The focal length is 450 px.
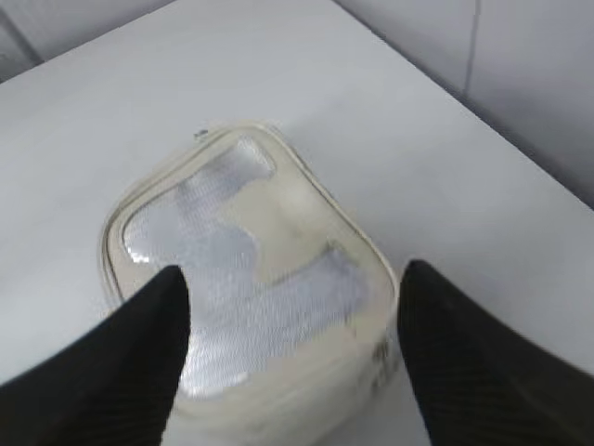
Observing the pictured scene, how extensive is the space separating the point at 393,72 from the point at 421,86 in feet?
0.120

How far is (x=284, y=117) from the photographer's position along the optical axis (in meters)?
0.468

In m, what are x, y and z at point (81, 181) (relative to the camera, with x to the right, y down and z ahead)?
(-0.230, -0.026, 0.485)

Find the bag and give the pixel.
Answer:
[279,390]

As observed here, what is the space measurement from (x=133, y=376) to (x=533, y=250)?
1.081 feet

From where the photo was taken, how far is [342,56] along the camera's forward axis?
1.633ft

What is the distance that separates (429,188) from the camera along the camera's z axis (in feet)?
1.276

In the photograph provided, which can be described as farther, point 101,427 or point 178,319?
point 178,319

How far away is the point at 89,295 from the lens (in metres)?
0.410

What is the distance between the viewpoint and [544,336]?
309 mm

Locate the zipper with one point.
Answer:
(333, 210)

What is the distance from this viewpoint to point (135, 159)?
48.5 cm

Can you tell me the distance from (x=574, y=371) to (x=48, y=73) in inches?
26.58

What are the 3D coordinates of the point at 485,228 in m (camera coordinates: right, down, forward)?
(0.147, 0.017, 0.359)

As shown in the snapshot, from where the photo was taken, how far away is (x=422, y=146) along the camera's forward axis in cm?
41.3

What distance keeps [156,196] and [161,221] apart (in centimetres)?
2.3

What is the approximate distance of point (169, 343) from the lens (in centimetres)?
10.4

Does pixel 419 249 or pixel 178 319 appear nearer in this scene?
pixel 178 319

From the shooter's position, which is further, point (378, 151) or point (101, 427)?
point (378, 151)
